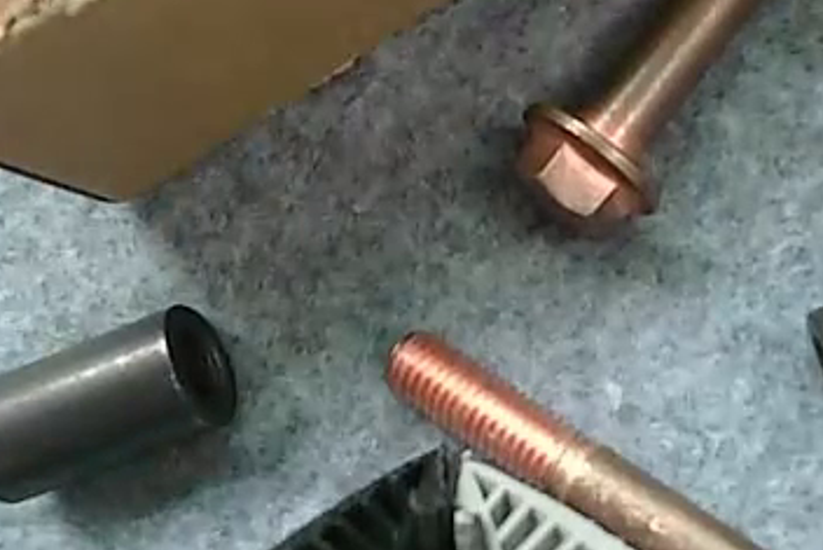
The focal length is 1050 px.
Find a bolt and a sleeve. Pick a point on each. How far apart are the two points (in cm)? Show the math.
Bolt: at (655, 523), depth ≈ 12.7 cm
Sleeve: at (97, 403), depth ≈ 13.7 cm
Difference in the image plane ≈ 7.2 cm
Depth difference = 13.7 − 12.7 = 1.0 cm
Total distance = √(difference in the image plane² + depth difference²) = √(7.2² + 1.0²) = 7.3 cm
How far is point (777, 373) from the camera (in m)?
0.135
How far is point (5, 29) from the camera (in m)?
0.102
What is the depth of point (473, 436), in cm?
13.6
